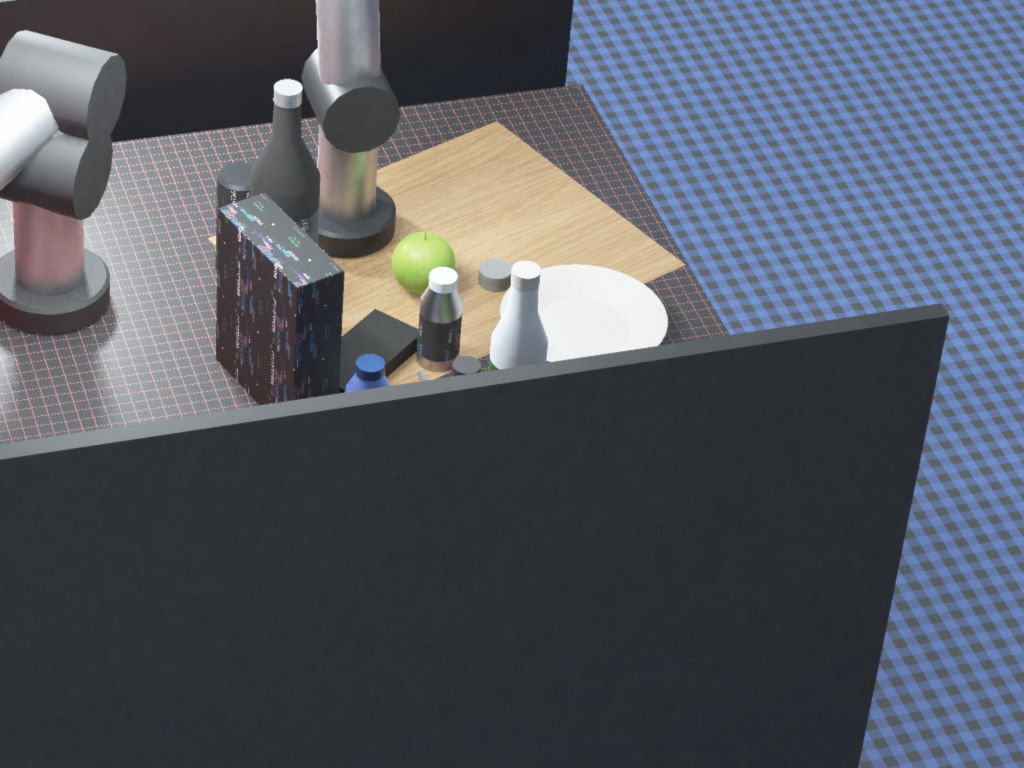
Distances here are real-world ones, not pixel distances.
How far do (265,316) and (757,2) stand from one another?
2127 millimetres

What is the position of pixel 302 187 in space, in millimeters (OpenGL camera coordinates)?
(-226, 212, -3401)

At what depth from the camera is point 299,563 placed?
9.702 feet

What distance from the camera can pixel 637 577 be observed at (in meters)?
3.115

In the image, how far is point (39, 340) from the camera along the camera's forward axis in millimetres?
3472

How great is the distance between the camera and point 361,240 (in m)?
3.610

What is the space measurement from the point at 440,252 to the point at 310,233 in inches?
6.81

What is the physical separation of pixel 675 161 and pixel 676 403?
1947 mm

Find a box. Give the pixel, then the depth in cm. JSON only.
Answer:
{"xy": [276, 305], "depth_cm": 329.6}

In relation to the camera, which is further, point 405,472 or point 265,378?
point 265,378

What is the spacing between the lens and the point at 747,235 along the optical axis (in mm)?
4754

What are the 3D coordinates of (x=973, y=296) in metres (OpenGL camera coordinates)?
(0.684, 0.130, -4.676)

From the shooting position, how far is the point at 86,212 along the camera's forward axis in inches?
134.25

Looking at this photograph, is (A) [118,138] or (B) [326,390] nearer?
(B) [326,390]

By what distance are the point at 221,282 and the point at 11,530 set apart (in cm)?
63.5

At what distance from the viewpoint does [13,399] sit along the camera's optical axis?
3.391 meters

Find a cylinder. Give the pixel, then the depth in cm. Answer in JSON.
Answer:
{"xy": [495, 274], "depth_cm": 359.0}

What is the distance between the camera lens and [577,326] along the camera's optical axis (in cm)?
355.2

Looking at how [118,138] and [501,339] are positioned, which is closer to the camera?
[501,339]
